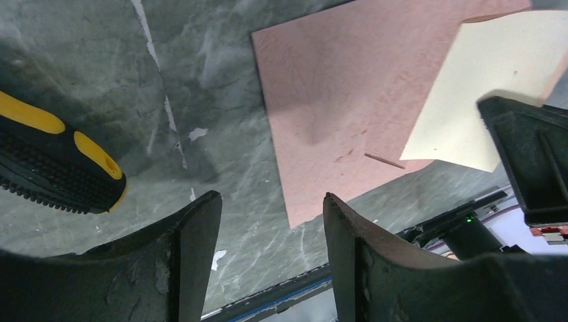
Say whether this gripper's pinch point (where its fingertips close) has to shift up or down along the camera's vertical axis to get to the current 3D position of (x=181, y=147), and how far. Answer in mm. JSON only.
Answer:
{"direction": "up", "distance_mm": 24}

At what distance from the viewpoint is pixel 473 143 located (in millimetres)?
223

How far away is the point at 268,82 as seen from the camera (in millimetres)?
122

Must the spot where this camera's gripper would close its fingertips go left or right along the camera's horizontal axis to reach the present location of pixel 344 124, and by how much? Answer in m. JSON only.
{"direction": "right", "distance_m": 0.041}

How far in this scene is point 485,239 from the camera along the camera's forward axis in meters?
0.418

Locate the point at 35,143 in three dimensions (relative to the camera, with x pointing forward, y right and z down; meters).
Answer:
(0.081, -0.070, -0.005)

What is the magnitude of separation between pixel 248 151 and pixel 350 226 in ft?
0.237

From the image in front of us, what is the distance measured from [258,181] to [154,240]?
9.4cm

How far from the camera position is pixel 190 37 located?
0.097 metres

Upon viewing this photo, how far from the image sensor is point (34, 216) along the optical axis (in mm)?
123

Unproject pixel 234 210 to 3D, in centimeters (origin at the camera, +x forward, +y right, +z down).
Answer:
(18.5, -3.1, 3.0)

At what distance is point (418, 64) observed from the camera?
0.498 ft

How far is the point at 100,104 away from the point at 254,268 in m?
0.212

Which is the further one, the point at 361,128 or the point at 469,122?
the point at 469,122

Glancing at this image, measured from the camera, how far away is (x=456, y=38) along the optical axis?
0.149 m

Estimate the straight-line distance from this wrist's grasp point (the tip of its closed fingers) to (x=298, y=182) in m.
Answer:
0.042

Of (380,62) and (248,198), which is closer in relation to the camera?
(380,62)

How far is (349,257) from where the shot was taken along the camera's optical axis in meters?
0.090

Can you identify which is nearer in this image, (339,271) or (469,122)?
(339,271)

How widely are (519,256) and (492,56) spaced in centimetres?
17.8

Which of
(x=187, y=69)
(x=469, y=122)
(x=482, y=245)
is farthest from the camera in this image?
(x=482, y=245)

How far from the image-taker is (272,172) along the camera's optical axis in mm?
172

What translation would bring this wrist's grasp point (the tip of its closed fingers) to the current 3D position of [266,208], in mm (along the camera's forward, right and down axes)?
(50, -6, 14)

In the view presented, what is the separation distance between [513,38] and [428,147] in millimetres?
89

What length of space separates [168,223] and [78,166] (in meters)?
0.033

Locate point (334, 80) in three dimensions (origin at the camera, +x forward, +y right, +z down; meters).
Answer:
(0.136, 0.024, -0.039)

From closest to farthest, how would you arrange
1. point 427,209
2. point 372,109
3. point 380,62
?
point 380,62 → point 372,109 → point 427,209
